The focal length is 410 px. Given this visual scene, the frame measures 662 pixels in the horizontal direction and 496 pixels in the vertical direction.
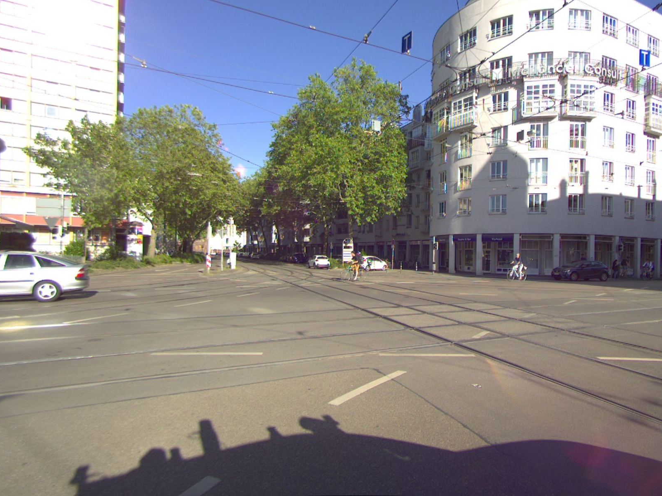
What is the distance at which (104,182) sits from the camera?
29.4 metres

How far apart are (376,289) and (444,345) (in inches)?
425

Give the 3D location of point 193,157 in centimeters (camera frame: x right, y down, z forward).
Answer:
(-1543, -977, 4718)

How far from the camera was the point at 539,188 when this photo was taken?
31.9 metres

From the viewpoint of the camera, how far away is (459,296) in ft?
49.9

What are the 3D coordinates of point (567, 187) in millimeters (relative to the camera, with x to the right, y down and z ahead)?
(19092, -4706, 31633)

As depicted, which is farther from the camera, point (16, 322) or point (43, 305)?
point (43, 305)

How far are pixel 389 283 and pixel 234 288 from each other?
305 inches

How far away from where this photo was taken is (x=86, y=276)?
12850mm

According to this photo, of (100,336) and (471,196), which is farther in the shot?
(471,196)

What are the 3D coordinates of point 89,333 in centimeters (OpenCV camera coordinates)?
(-527, 181, 932)

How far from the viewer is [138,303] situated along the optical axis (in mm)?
14420

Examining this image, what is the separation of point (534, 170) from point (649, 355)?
28.7 meters

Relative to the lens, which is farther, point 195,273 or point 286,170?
point 286,170

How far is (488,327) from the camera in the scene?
9372 mm

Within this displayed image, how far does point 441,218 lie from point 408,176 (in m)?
10.4

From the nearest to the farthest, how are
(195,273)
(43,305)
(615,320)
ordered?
(615,320), (43,305), (195,273)

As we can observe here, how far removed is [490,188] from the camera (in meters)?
33.5

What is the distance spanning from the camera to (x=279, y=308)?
505 inches

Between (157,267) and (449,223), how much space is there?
97.3 feet

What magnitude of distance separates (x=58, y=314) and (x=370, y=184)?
103 ft

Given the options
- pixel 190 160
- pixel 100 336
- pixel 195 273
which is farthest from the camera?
pixel 190 160

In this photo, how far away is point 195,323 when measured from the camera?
10.4 meters
